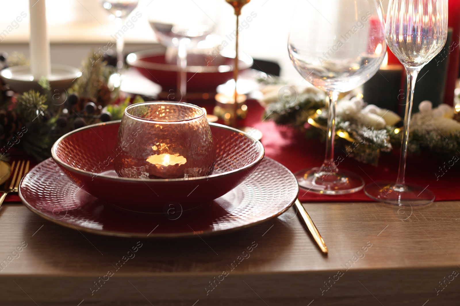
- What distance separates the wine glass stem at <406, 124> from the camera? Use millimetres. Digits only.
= 732
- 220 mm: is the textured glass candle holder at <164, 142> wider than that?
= No.
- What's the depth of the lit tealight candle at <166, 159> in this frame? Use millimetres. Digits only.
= 627
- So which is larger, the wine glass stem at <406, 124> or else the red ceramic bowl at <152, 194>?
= red ceramic bowl
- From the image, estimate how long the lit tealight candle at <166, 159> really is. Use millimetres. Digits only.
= 37
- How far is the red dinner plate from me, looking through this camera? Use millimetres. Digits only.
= 607
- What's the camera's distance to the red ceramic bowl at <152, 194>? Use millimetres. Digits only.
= 585
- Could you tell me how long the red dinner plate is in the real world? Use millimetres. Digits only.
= 244
